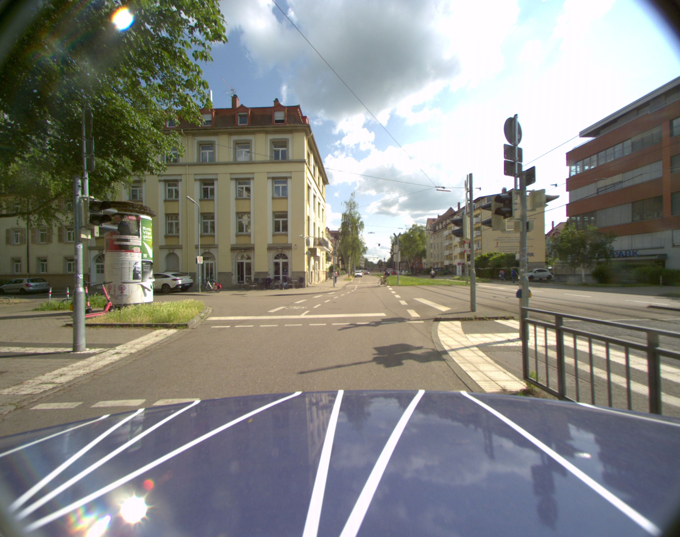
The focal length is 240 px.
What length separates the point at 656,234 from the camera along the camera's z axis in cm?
2880

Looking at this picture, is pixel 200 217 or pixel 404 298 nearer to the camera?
pixel 404 298

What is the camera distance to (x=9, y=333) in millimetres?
6477

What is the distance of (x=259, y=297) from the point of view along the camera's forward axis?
55.7 ft

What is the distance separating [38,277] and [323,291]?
30795mm

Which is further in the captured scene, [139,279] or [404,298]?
[404,298]

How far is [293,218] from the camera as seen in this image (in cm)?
2270

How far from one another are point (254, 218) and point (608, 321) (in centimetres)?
2378

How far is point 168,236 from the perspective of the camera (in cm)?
2331

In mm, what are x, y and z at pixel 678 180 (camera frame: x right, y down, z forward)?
(37875, -10154, 26845)

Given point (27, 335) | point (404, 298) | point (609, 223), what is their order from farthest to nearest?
point (609, 223), point (404, 298), point (27, 335)

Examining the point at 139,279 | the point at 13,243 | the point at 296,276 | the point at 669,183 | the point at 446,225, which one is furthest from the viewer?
the point at 446,225

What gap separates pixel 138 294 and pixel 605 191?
53.7 meters

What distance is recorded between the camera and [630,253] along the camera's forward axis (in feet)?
102

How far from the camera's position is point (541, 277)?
103 ft

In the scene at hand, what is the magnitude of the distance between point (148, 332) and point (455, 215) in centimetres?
7424

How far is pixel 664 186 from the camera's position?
28.0 m

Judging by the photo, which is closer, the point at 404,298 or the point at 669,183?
the point at 404,298

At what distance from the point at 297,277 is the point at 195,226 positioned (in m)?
11.2

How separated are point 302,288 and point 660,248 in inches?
1667

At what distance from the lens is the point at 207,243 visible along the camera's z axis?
23279mm

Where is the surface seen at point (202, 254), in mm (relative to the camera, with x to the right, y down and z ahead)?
(-13580, -1577, 23323)

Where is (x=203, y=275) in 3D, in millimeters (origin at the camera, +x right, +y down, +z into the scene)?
(-14118, 456, 24436)
